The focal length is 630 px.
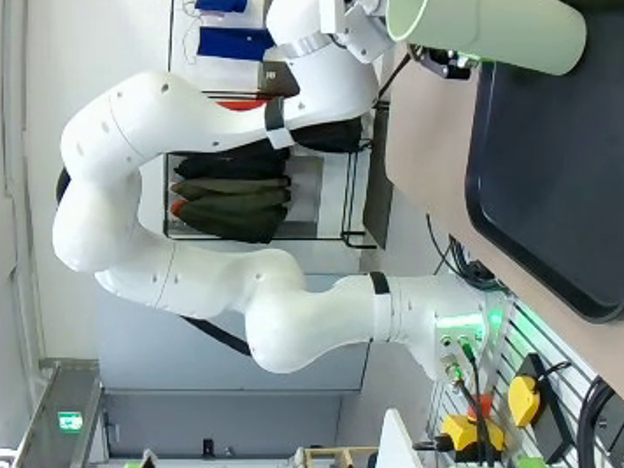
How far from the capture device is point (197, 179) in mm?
4219

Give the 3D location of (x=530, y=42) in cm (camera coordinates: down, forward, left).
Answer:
(-16.4, 49.8, -18.2)

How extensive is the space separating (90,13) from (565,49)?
4090mm

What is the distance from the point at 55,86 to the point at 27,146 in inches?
18.74

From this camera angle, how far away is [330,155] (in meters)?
4.54

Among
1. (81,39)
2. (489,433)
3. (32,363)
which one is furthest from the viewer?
(32,363)

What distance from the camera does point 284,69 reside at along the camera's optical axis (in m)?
4.29

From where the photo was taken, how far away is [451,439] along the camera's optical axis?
0.93m

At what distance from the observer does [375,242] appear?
4.45m

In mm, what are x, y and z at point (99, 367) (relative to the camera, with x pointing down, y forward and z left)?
(1108, 5107, 1821)

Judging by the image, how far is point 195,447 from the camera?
5.37m

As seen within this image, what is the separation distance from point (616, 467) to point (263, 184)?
3.72m

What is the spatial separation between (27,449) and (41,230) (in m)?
1.71

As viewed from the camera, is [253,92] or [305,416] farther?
[305,416]

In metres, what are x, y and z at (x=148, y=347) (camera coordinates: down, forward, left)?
(0.912, 4.984, 1.339)

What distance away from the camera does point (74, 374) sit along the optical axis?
517.4cm

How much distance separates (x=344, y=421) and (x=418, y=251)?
7.942ft

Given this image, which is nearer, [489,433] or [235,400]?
[489,433]

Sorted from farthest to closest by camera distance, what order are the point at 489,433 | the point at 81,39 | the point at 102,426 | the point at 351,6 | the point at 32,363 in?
the point at 102,426 → the point at 32,363 → the point at 81,39 → the point at 489,433 → the point at 351,6

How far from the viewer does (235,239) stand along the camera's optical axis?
4.38 metres

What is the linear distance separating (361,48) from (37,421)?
5.01m

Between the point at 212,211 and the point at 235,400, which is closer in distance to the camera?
the point at 212,211

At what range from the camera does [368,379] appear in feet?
15.75
